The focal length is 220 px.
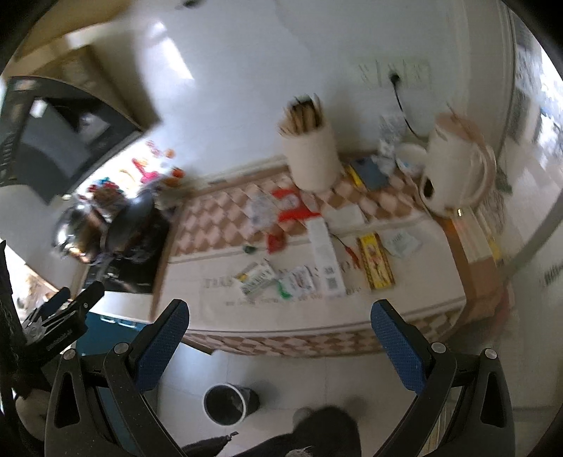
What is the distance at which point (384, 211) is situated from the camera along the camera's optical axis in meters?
0.52

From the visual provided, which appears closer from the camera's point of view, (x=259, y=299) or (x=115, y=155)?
(x=259, y=299)

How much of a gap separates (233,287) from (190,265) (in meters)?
0.18

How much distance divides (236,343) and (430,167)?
0.70 metres

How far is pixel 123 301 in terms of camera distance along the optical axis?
0.65m

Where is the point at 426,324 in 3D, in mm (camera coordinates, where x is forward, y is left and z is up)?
(402, -346, -204)

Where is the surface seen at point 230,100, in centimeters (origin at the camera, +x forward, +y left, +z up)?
(55.7, 14.7, 41.6)

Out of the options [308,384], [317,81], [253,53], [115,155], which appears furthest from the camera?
[308,384]

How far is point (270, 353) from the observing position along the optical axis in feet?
2.13

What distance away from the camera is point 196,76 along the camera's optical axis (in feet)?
1.59

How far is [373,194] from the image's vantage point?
0.56 meters

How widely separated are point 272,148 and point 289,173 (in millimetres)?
102

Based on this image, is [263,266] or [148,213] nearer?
[263,266]

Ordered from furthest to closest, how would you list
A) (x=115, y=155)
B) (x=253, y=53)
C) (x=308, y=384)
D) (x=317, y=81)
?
(x=308, y=384)
(x=115, y=155)
(x=317, y=81)
(x=253, y=53)

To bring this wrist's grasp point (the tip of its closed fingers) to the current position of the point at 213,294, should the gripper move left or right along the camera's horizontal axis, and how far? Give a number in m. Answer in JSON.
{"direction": "left", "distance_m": 0.170}

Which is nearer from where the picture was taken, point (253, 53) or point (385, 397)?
point (253, 53)

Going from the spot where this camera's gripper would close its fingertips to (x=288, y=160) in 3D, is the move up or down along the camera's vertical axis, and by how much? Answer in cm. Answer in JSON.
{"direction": "up", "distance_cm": 25.1}

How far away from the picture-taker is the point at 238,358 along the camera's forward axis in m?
1.15

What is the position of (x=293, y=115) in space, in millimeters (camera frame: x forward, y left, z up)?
(468, -34, 293)

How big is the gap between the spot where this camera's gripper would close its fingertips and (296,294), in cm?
35.8

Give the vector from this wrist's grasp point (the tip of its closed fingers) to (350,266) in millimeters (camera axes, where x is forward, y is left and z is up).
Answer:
(343, -158, -28)

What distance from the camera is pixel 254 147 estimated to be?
696mm

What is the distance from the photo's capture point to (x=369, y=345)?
54.5 cm

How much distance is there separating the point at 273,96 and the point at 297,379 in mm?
1251

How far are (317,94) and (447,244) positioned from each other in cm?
54.1

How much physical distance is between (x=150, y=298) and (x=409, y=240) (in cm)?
77.4

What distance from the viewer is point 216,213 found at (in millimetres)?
712
